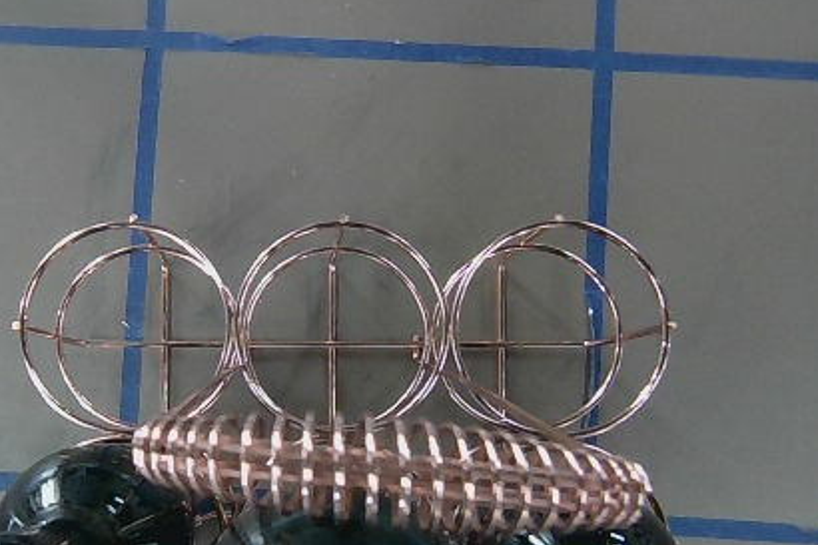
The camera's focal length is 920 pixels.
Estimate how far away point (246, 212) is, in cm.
48.8
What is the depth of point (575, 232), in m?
0.483
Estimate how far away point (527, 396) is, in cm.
47.8
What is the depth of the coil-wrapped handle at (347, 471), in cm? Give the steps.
Actual span ≈ 9.4 cm
Edges: (133, 460), (651, 488)
Apparent span = √((651 - 133)² + (488 - 460)²) = 519 px
Distance = focal length × actual span / apparent span = 920 × 9.4 / 519 = 16.7 cm
